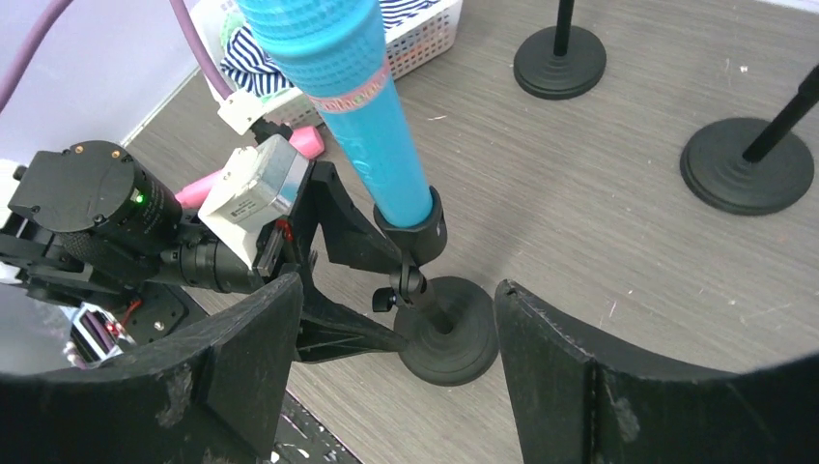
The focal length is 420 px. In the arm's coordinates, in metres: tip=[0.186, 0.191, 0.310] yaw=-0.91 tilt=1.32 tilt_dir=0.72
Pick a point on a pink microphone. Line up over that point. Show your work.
Pink microphone: at (305, 139)
Where the gripper would land: (468, 378)
Gap right in the picture ~ -0.183 m
Gap up in the picture ~ 0.289 m
Picture right, in the arm's axes = (cos(yaw), sin(yaw)) = (cos(-0.91), sin(-0.91)) = (0.614, -0.790)
Picture up, in the arm's axes = (-sin(yaw), cos(yaw)) = (0.790, 0.614)
Move = gap right * picture right + gap up * picture up = -0.183 * (0.614, -0.790) + 0.289 * (0.790, 0.614) = (0.116, 0.322) m
Target = tip + move = (0.186, 0.191) + (0.116, 0.322) = (0.302, 0.513) m
Length of the move = sqrt(0.116**2 + 0.322**2) = 0.342 m
Already lined up (within 0.02 m)? 0.342 >= 0.02, so no
